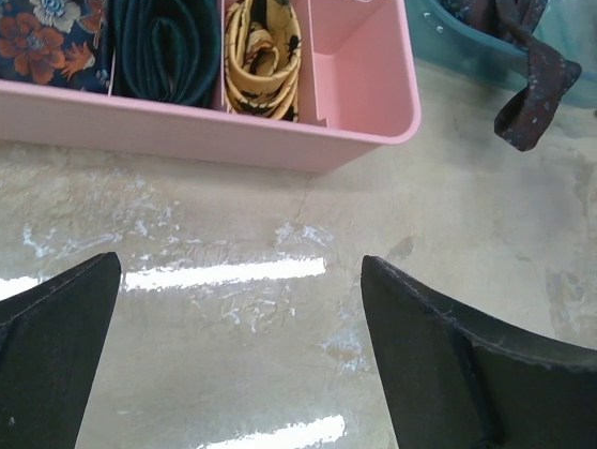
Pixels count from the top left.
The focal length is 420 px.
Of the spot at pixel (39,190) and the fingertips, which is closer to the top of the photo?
the spot at pixel (39,190)
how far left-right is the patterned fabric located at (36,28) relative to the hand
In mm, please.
left by 99 mm
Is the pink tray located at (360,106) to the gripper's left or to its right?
right
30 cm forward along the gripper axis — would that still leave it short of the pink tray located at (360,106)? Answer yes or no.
no
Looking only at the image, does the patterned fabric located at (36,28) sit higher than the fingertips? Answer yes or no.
yes
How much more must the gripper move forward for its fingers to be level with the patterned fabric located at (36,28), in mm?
112 mm
